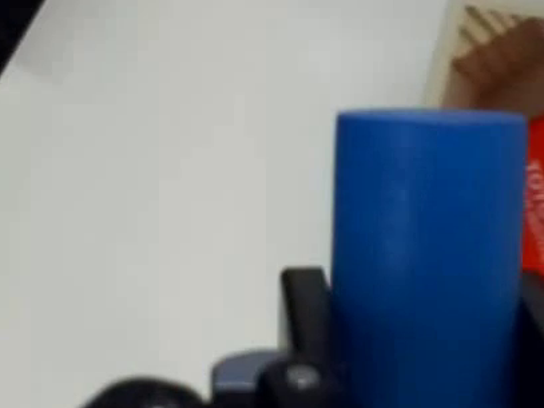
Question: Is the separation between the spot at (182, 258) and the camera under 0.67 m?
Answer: yes

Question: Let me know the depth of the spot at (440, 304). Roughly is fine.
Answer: 15 cm

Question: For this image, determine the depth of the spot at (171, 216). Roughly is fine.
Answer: 34 cm

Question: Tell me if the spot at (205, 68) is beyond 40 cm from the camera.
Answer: no

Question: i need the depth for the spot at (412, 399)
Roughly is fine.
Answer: 15 cm

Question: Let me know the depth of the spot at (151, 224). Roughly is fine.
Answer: 34 cm

